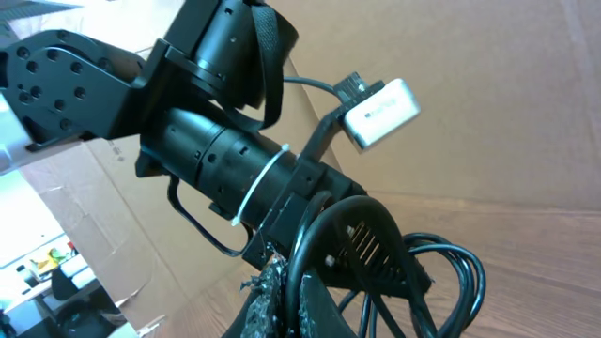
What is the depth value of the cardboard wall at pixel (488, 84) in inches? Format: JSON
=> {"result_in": 19.8}
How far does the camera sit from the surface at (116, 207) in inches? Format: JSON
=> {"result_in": 31.9}
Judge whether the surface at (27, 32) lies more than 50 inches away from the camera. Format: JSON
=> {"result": false}
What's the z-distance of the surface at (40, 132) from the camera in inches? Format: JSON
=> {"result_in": 7.0}
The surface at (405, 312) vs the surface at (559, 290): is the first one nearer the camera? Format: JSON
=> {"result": false}
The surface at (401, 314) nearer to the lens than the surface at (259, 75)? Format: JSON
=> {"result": false}
